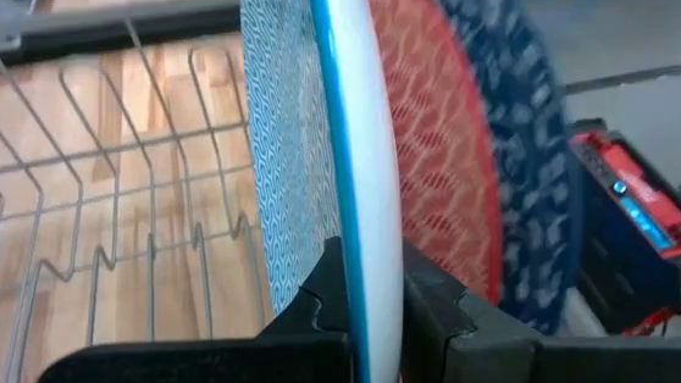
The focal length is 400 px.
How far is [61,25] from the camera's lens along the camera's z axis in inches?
18.09

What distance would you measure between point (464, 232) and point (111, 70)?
458 millimetres

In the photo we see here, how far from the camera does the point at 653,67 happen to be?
177.1cm

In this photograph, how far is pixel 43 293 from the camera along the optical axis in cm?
27.5

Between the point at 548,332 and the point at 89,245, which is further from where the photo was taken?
the point at 89,245

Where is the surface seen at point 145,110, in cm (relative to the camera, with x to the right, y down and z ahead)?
(-19.3, -8.0, 39.8)

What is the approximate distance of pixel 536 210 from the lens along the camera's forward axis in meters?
0.110

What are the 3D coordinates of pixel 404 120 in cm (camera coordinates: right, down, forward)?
(1.9, -2.1, 11.5)

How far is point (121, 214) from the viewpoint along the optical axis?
318 millimetres

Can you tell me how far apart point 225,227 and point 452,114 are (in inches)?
9.36

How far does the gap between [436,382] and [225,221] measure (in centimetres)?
27.1

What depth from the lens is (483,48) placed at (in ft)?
0.387

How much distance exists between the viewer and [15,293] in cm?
27.5

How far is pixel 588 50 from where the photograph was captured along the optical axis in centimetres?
185.8

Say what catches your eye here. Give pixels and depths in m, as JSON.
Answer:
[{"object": "light blue plate", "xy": [358, 159], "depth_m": 0.067}, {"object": "red-patterned plate", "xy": [442, 159], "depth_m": 0.110}, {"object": "blue-speckled plate", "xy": [535, 146], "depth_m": 0.109}]

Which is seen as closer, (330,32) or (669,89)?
(330,32)

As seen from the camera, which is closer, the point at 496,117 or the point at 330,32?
the point at 330,32

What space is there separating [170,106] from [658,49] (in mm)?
2326
